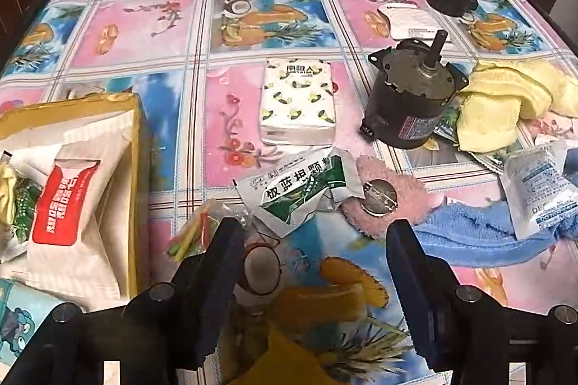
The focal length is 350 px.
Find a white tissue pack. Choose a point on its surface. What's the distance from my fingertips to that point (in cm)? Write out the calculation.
Where the fingertips would meet: at (314, 236), depth ≈ 13.1 cm
White tissue pack: at (295, 101), depth ≈ 24.6 cm
Forward = object depth - fingertip depth = 24.6 - 13.1 = 11.5 cm
Right of the fingertips ≈ -1.4 cm
Down from the fingertips ≈ -6.6 cm
Total distance = √(forward² + right² + down²) = √(11.5² + (-1.4)² + (-6.6)²) = 13.3 cm
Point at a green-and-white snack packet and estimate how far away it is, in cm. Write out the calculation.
Position in the image: (308, 182)
Edges: (250, 212), (356, 167)
Span in pixels = √((356 - 250)² + (212 - 167)²) = 115 px
True span ≈ 7.1 cm
Distance from the camera = focal length · true span / span in pixels = 350 · 7.1 / 115 = 21.6 cm
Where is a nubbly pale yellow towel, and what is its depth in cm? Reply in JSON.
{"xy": [507, 91], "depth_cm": 25.8}
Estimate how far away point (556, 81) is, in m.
0.275
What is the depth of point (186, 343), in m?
0.063
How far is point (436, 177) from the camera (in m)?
0.249
